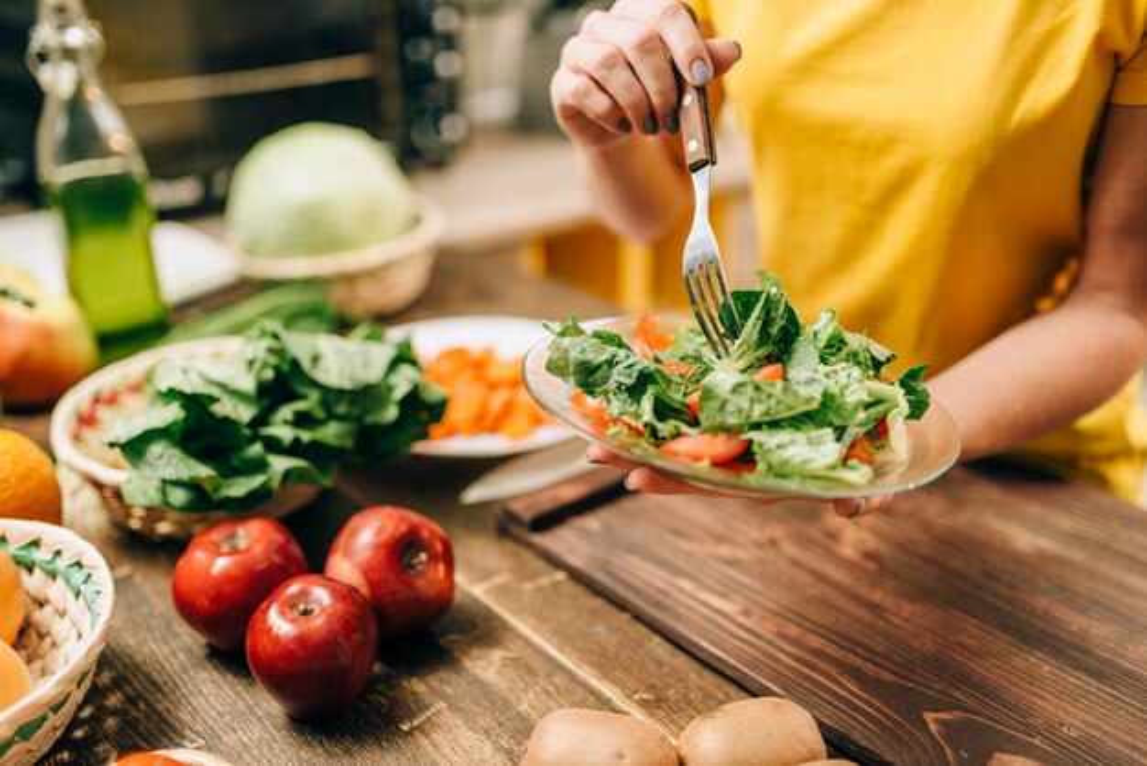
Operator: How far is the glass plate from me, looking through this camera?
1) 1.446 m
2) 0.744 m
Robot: 2)
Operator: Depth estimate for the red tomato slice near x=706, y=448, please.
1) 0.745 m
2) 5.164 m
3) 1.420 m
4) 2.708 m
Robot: 1)
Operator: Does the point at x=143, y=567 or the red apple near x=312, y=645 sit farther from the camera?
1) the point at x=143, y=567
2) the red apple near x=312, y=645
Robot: 1)
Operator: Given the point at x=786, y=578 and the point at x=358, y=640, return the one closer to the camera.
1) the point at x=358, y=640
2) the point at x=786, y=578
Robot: 1)
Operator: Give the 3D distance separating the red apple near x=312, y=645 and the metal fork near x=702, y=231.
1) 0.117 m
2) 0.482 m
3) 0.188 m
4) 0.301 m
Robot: 4)
